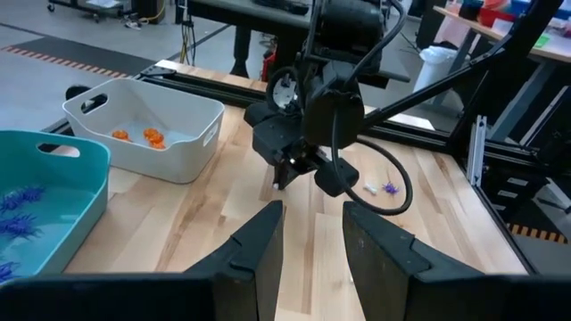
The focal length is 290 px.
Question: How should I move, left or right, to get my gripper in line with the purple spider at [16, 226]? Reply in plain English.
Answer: I'd say left.

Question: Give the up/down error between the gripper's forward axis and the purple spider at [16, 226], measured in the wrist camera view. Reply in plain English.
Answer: 11.8 cm down.

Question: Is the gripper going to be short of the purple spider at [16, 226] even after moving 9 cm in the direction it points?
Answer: Yep.

